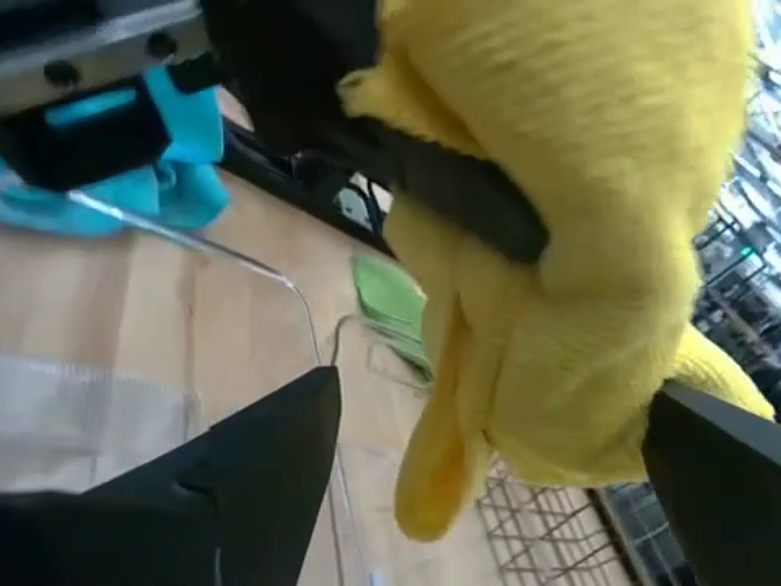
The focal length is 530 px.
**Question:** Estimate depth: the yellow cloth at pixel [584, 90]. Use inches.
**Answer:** About 2.7in.

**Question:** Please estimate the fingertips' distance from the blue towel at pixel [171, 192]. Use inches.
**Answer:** Looks like 15.3in.

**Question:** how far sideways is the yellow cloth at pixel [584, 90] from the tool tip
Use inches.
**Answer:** Roughly 0.3in right.

